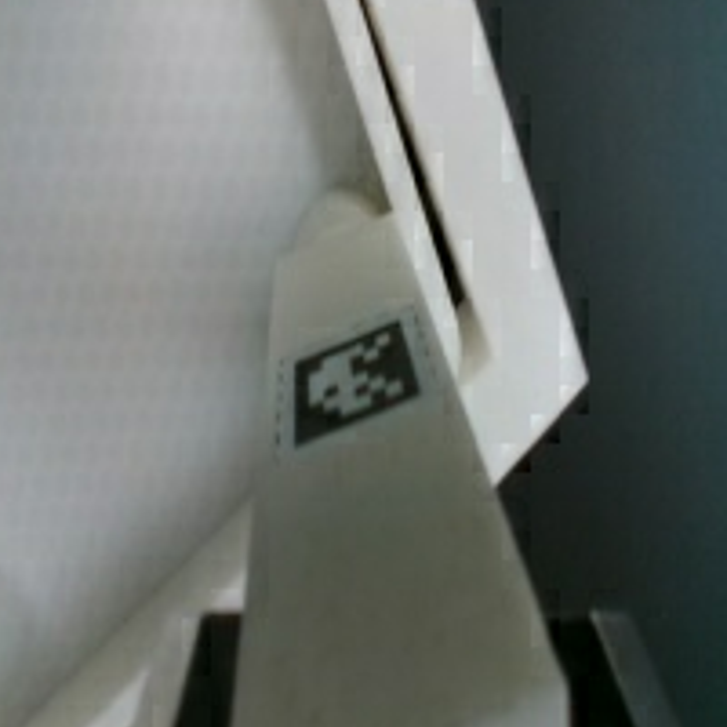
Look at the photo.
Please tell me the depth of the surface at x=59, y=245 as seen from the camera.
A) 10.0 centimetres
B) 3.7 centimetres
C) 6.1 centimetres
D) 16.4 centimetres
D) 16.4 centimetres
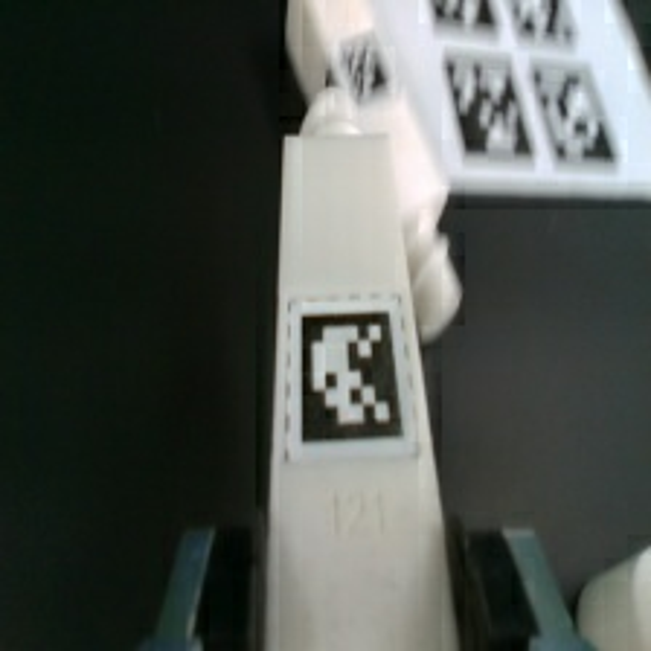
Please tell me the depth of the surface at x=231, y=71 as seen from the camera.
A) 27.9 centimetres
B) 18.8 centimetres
A) 27.9 centimetres
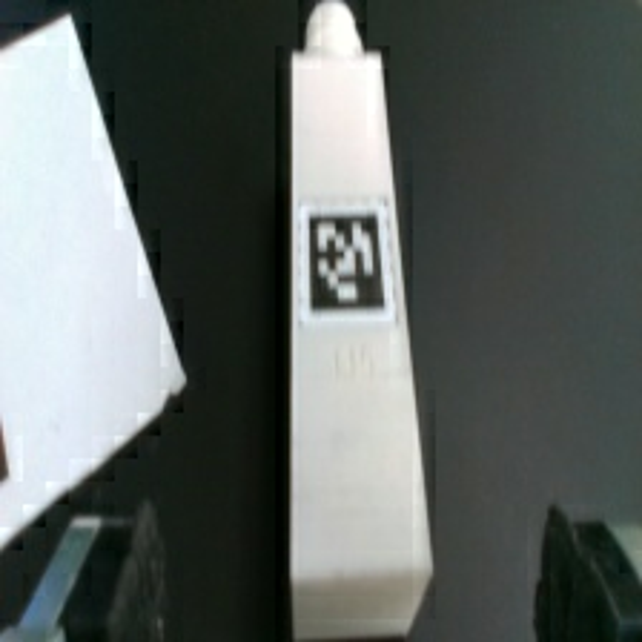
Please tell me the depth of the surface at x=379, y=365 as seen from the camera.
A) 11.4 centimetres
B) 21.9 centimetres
A) 11.4 centimetres
